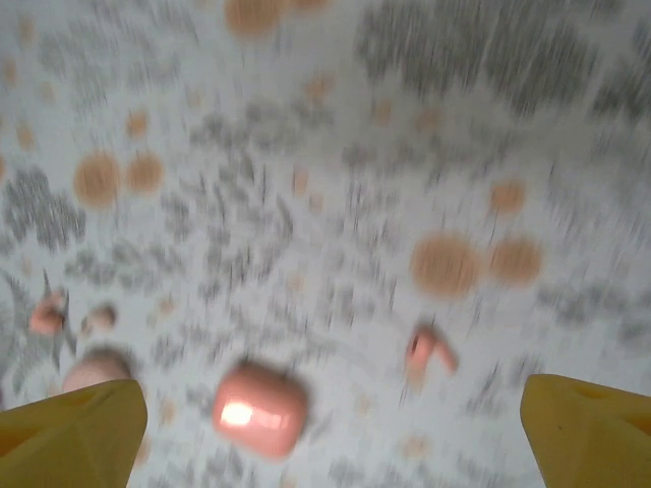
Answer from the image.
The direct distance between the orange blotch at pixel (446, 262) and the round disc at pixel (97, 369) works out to 9.8 inches.
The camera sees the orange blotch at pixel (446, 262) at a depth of 9.5 inches.
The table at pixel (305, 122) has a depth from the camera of 10.4 inches.
